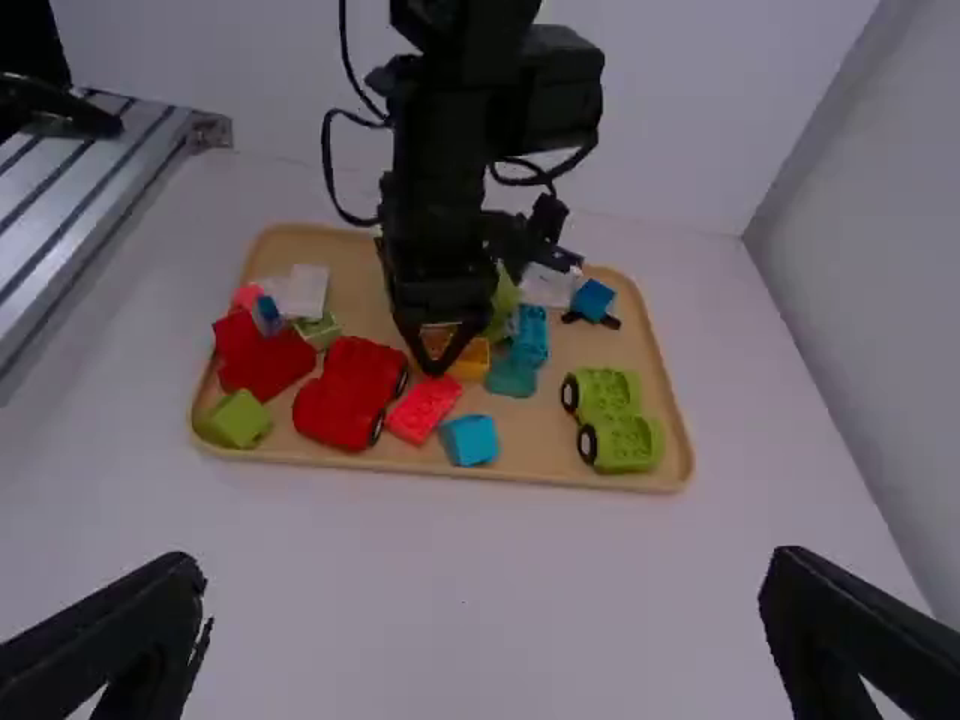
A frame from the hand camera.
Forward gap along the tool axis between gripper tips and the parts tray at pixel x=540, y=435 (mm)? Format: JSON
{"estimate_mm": 321}
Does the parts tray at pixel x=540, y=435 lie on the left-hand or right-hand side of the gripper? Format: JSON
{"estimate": "right"}
